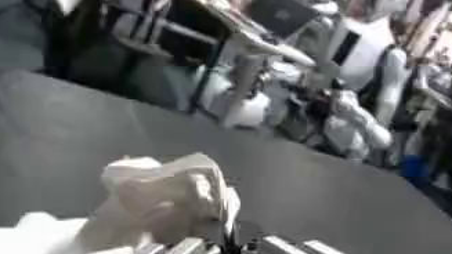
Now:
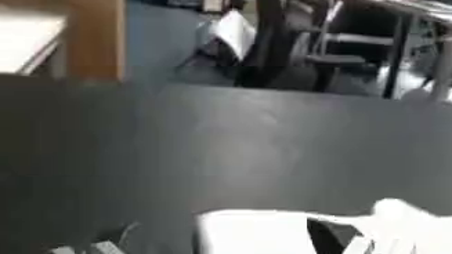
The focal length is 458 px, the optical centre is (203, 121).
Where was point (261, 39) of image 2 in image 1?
[78, 13]
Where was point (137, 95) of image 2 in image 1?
out of view
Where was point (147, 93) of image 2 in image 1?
out of view
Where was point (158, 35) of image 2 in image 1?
out of view
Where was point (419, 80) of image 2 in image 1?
[229, 86]
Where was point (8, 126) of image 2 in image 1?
out of view
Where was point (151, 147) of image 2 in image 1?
out of view
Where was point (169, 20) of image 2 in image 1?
out of view
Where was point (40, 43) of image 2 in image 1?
out of view
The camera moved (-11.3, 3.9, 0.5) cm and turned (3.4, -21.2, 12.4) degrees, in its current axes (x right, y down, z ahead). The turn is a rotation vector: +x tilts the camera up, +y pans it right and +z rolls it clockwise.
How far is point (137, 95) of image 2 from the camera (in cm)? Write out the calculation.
In image 1: out of view, so can't triangulate
Depth by eye ≈ 58.4 cm
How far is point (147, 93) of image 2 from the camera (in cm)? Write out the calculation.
In image 1: out of view, so can't triangulate
Depth by eye ≈ 59.7 cm
